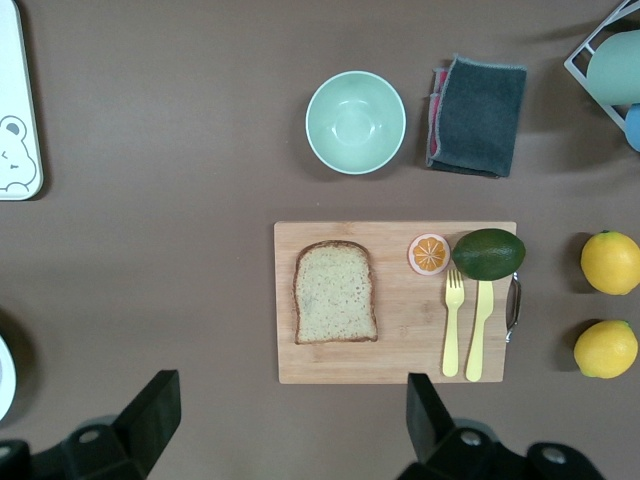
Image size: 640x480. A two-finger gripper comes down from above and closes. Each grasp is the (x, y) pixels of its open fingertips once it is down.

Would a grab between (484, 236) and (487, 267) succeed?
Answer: No

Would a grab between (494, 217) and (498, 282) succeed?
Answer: Yes

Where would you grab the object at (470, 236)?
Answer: [[482, 220], [485, 283]]

